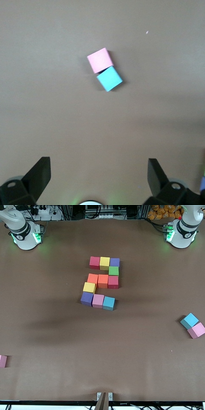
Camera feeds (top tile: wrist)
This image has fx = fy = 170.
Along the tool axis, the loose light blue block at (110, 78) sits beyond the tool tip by 383mm.
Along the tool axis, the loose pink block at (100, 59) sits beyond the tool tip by 379mm.
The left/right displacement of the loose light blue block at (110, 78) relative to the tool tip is 10mm right.
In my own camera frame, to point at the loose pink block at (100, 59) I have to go up.
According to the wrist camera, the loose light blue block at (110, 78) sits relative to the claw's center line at 112mm up.
